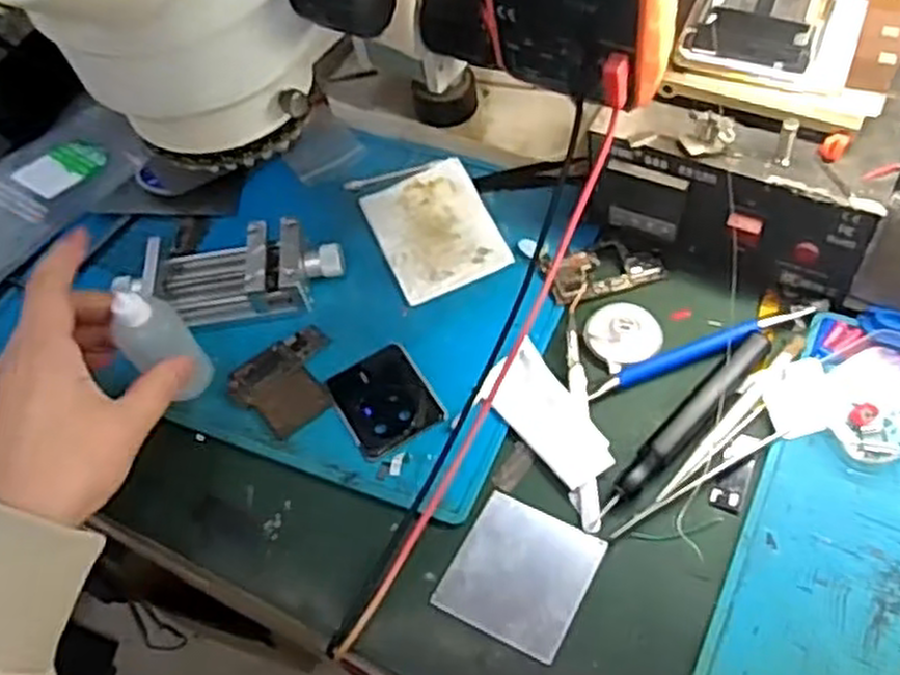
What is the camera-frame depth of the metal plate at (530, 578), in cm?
41.5
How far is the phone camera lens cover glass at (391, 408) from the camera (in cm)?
47.5
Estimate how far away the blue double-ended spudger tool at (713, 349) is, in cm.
47.0
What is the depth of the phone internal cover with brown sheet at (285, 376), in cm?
48.2
